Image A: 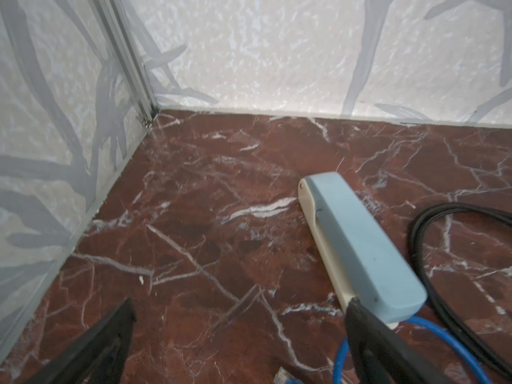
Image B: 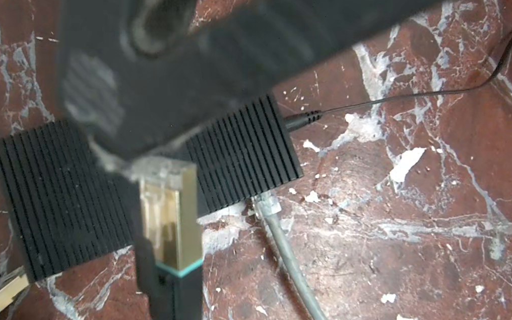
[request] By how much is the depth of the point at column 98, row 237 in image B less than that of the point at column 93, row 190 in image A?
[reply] 0.190 m
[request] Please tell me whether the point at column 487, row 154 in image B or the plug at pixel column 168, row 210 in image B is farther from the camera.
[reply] The point at column 487, row 154 in image B
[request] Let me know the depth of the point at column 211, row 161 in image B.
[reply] 0.166 m
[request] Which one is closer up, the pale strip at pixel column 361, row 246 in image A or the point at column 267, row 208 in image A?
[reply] The pale strip at pixel column 361, row 246 in image A
